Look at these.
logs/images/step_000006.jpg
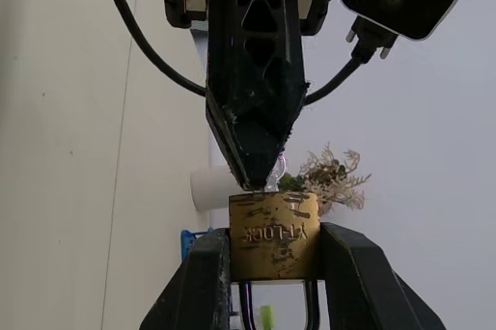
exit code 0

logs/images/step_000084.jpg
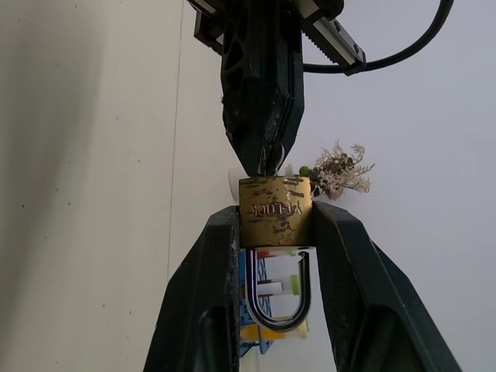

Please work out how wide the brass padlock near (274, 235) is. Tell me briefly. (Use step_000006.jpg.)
From the image, the width of the brass padlock near (274, 235) is estimated at 2.3 centimetres.

